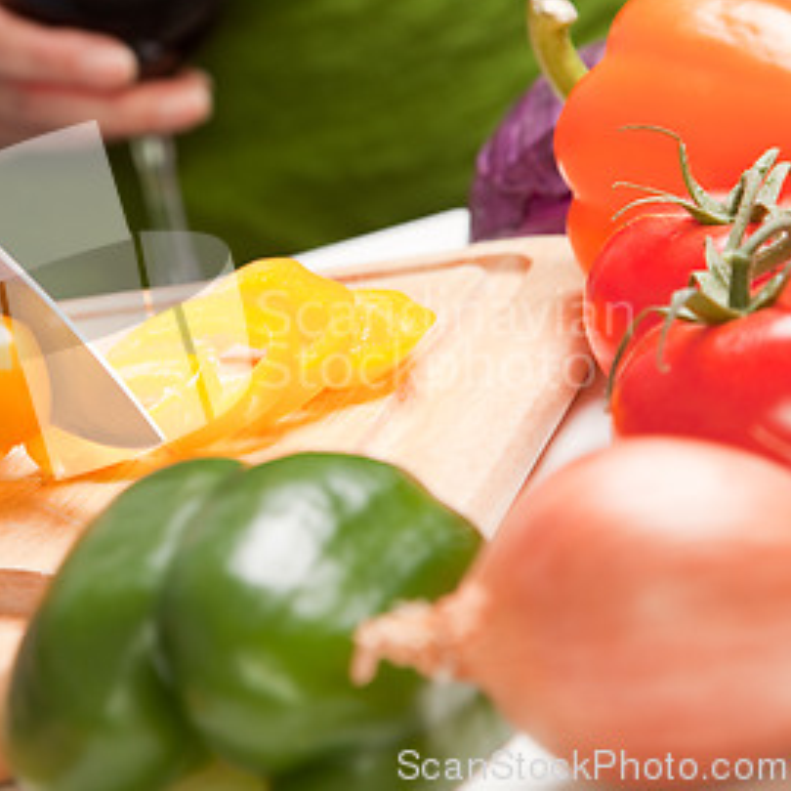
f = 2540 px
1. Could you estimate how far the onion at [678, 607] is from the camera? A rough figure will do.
~43 centimeters
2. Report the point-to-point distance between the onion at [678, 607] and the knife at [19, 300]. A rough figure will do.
~26 centimeters
